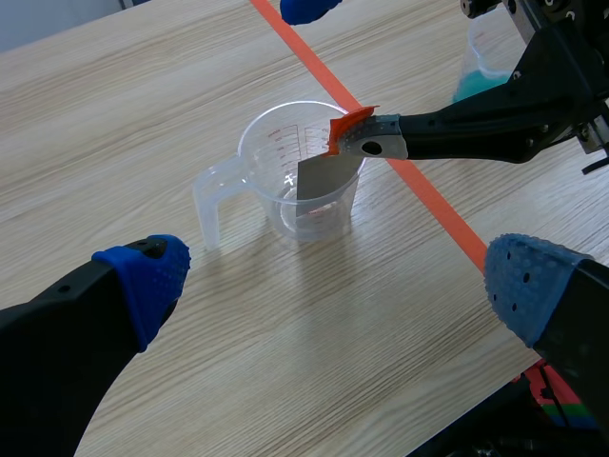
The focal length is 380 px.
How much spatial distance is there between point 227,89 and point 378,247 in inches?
9.73

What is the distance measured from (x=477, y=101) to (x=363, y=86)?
0.267 meters

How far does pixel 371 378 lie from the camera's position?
10.98 inches

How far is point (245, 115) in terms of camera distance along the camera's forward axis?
1.312 ft

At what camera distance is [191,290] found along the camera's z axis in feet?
1.034

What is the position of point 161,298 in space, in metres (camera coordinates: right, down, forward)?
(-0.038, 0.016, 0.096)

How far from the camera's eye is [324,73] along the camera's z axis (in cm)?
42.4

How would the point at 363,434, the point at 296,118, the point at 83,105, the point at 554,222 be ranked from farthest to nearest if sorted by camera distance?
the point at 83,105
the point at 554,222
the point at 296,118
the point at 363,434

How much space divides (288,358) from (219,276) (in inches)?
3.58

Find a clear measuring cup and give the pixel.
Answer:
(277,200)

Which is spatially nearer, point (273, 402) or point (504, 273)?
point (504, 273)

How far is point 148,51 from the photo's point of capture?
45.2 centimetres

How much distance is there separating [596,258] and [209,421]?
1.112 ft

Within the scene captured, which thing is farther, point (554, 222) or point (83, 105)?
point (83, 105)

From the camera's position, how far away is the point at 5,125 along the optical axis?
15.97 inches

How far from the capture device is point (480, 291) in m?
0.304

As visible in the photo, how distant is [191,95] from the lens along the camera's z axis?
1.363 feet

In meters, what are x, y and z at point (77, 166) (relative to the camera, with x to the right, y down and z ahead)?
(-0.234, -0.071, 0.378)
